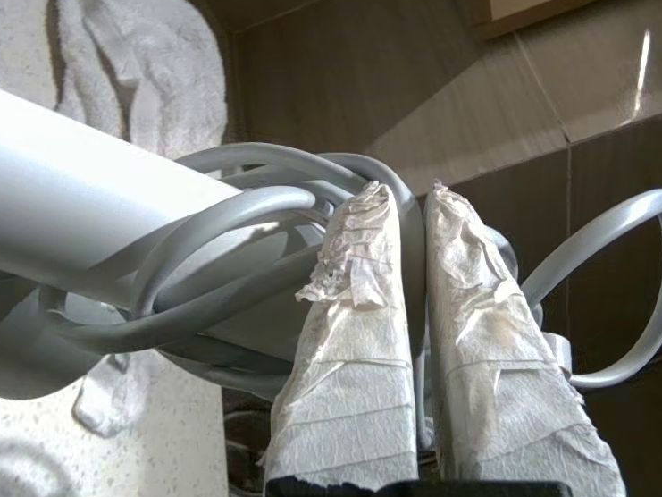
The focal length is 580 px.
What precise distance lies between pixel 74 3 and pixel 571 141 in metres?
0.37

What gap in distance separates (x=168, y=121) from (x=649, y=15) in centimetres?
40.7

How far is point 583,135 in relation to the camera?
1.458 ft

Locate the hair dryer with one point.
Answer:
(55,211)

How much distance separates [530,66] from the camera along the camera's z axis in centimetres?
48.8

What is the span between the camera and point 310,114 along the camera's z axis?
536mm

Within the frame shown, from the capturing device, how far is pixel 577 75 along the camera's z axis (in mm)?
470

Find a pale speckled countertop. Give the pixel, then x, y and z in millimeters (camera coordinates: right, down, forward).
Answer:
[11,471], at (-138, 96, 254)

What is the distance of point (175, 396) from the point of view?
38.5cm

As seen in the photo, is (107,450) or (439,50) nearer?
(107,450)

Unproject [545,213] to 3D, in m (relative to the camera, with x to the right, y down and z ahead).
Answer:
(0.193, -0.032, 0.510)

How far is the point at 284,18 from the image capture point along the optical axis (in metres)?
0.61

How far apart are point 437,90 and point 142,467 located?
37.5 centimetres

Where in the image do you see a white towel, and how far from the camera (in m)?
[144,50], 0.374 m

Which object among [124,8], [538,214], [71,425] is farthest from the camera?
[538,214]

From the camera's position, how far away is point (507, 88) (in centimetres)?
48.6

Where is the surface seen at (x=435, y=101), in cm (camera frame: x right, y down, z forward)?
(9.1, -13.0, 50.2)

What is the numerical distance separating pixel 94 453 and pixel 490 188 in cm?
34.2

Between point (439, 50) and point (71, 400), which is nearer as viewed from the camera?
point (71, 400)

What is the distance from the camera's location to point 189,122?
380 mm
